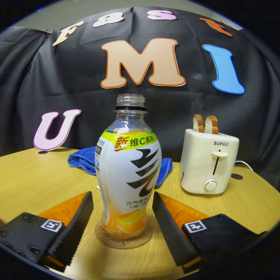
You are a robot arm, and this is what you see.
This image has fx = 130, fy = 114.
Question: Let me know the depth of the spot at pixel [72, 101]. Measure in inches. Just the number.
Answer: 22.3

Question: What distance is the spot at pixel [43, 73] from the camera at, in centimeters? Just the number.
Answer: 51.8

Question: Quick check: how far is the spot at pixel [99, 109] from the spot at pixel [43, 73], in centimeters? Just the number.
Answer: 55.7

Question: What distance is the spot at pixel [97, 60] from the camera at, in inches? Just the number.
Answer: 19.4

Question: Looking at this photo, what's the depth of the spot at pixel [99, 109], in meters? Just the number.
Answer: 0.550

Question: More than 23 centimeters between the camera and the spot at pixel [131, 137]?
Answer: No

